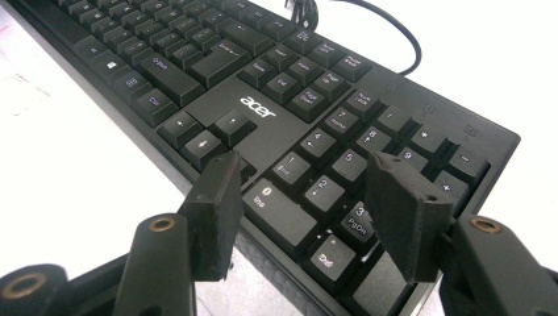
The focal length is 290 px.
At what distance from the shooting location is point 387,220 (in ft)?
0.268

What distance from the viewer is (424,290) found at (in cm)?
10.3

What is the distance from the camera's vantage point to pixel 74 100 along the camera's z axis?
0.186 m

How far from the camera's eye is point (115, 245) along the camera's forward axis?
0.428 feet

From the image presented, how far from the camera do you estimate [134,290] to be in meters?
0.050

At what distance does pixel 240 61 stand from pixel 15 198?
0.458 ft

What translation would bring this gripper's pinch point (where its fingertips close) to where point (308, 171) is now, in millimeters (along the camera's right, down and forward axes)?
(5, 0, 18)

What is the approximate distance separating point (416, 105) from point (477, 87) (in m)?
0.071

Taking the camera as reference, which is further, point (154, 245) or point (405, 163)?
point (405, 163)

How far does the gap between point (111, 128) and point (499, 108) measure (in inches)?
9.44

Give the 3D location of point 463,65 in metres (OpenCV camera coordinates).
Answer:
(0.132, -0.066, 0.202)

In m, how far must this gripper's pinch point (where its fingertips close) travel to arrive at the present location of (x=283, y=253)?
0.032

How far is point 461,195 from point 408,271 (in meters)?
0.066

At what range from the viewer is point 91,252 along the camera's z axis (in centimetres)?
12.9

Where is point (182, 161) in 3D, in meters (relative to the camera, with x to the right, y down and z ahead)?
(-0.046, 0.002, 0.138)

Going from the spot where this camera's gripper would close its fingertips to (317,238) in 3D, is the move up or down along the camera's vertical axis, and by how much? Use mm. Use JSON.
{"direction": "down", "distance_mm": 26}

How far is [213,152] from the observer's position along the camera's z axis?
138mm

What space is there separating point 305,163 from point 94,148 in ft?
0.403

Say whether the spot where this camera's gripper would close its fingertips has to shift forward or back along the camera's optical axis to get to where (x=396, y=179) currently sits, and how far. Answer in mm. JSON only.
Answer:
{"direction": "back", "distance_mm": 36}

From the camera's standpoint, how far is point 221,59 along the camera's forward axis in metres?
0.173

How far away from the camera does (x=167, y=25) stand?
0.651ft

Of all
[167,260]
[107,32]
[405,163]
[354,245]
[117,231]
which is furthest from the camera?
[107,32]

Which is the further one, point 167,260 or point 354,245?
point 354,245

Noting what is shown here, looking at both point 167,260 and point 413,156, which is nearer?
point 167,260

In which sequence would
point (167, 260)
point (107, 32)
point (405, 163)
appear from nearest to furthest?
point (167, 260) → point (405, 163) → point (107, 32)

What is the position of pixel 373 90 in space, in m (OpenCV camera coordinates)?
(0.053, -0.038, 0.160)

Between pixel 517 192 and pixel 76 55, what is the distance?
0.891 feet
